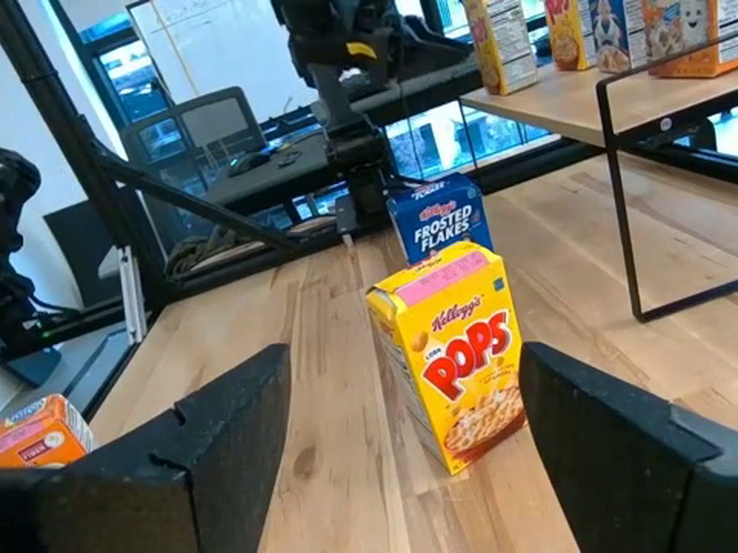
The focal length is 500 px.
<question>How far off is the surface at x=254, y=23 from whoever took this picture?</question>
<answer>305.5 cm</answer>
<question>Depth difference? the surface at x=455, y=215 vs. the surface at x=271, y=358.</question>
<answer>32.5 cm</answer>
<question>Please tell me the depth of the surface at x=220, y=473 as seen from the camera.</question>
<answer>6.8 cm</answer>
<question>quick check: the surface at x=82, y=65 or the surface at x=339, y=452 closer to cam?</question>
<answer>the surface at x=339, y=452</answer>
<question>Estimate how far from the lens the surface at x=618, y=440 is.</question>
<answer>7.1 cm</answer>
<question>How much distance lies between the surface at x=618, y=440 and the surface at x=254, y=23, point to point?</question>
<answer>346.0 cm</answer>
